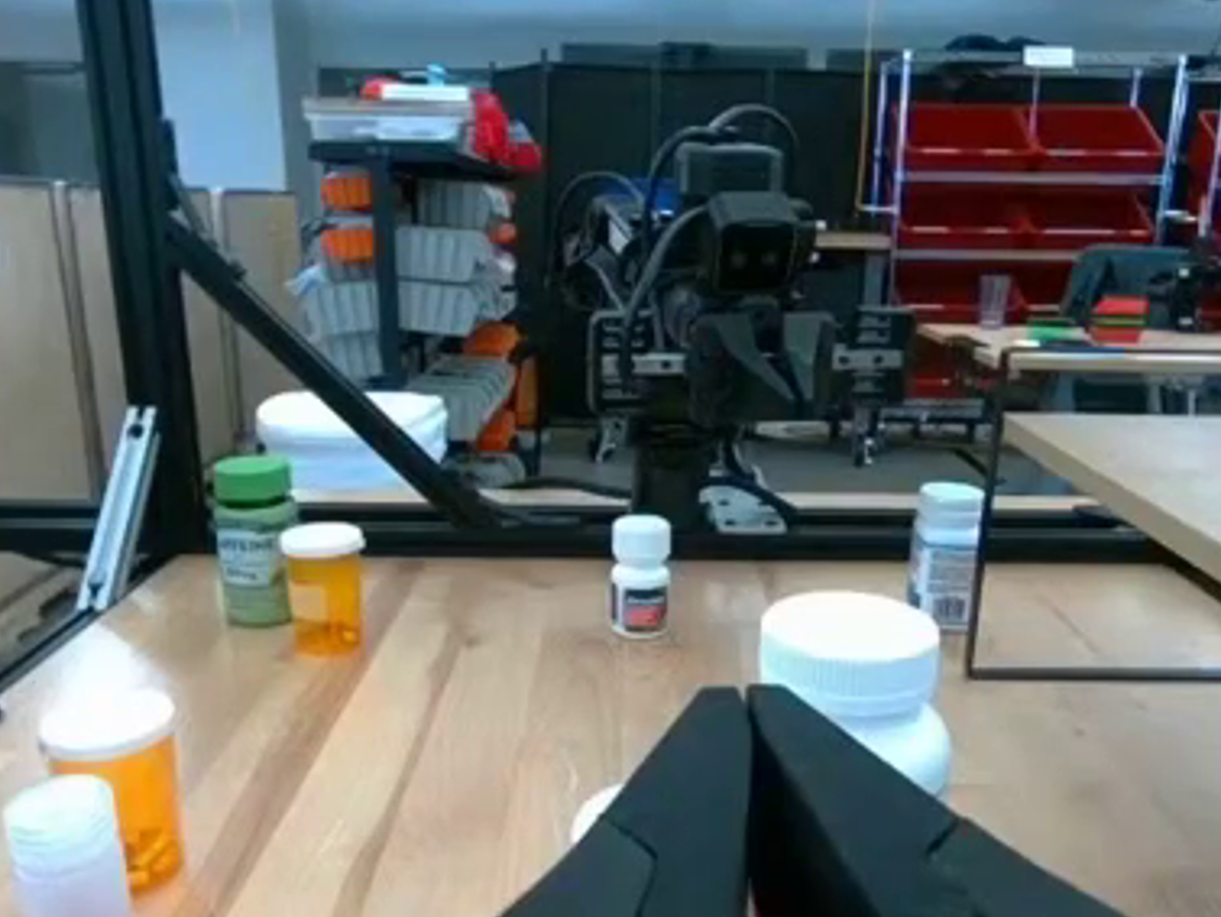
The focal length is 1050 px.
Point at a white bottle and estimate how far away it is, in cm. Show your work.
Position in the image: (642, 536)
Edges: (639, 516), (639, 636)
Span in the image = 636 - 516 = 120 px
True span ≈ 7.1 cm
Distance from the camera = focal length × true span / span in the image = 1050 × 7.1 / 120 = 62.1 cm
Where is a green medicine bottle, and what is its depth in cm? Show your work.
Position in the image: (254, 477)
Edges: (255, 458), (255, 623)
Span in the image = 623 - 458 = 165 px
True span ≈ 9.9 cm
Distance from the camera = focal length × true span / span in the image = 1050 × 9.9 / 165 = 63.0 cm
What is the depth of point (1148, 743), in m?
0.51
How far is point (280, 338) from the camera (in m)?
0.71
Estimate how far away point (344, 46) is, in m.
4.05
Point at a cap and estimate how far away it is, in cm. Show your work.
Position in the image: (850, 649)
Edges: (759, 654), (937, 654)
Span in the image = 937 - 759 = 178 px
True span ≈ 4.8 cm
Distance from the camera = focal length × true span / span in the image = 1050 × 4.8 / 178 = 28.3 cm
